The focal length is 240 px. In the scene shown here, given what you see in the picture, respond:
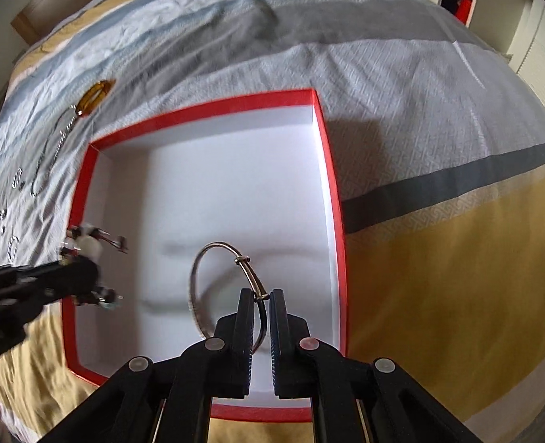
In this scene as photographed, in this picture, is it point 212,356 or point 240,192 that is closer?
point 212,356

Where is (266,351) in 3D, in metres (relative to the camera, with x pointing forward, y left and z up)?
(0.138, 0.003, -0.081)

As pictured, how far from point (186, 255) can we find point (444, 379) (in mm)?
209

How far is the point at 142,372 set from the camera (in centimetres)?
5.5

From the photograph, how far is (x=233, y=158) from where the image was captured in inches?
7.22

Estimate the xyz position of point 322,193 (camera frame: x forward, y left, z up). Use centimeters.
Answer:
(16.6, -3.4, 1.9)

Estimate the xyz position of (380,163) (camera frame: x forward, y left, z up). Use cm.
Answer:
(16.4, -8.0, 4.3)

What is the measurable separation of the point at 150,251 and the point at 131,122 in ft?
0.519

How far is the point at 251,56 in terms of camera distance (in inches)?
8.78

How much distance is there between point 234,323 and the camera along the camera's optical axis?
3.50 inches

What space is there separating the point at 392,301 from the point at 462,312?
0.194ft

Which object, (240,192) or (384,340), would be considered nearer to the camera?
(384,340)

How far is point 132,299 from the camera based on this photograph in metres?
0.165

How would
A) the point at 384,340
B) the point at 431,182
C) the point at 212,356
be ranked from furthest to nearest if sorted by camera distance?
the point at 431,182 > the point at 384,340 > the point at 212,356

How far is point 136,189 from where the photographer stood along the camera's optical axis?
0.191m

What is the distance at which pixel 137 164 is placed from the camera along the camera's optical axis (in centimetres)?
19.9

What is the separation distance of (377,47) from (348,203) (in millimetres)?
202

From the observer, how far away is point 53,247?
19.3cm

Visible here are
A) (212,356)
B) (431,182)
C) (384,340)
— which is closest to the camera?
(212,356)

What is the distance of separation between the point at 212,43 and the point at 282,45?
96 millimetres

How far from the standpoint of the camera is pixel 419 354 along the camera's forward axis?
12.2cm

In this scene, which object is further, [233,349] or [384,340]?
[384,340]

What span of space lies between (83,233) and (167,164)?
9.3 cm
